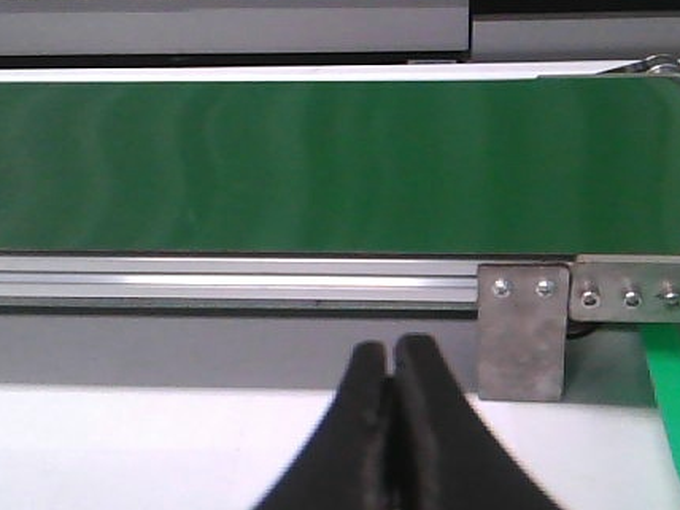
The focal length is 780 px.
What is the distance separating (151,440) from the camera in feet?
1.04

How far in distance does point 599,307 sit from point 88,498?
0.646 feet

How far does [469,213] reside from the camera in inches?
11.95

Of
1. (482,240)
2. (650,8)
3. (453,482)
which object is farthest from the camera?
(650,8)

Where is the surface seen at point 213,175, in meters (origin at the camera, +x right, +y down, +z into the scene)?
(-0.055, -0.035, 0.341)

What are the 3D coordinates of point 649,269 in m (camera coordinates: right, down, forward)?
(0.108, 0.005, 0.270)

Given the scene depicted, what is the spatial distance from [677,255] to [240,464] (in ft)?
0.58

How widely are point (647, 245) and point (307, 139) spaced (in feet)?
0.52

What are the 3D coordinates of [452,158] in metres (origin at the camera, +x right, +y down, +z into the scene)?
(0.049, -0.042, 0.338)

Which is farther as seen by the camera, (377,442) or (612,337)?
(612,337)

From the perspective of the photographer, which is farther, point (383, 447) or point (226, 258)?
point (226, 258)

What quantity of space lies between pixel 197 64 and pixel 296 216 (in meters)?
0.34

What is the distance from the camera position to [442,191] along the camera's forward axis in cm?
31.8

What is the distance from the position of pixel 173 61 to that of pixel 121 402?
34.8 cm

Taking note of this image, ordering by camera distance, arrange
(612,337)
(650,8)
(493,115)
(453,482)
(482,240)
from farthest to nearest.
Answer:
1. (650,8)
2. (493,115)
3. (612,337)
4. (482,240)
5. (453,482)

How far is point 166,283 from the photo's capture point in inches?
11.99

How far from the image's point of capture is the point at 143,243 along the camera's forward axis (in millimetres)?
304

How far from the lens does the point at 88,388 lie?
344 mm

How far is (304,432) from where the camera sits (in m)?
0.32

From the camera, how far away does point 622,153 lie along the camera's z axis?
1.084 feet

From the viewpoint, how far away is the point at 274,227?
0.31 metres

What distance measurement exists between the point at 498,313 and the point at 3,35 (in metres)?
0.48

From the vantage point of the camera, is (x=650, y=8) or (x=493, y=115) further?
(x=650, y=8)
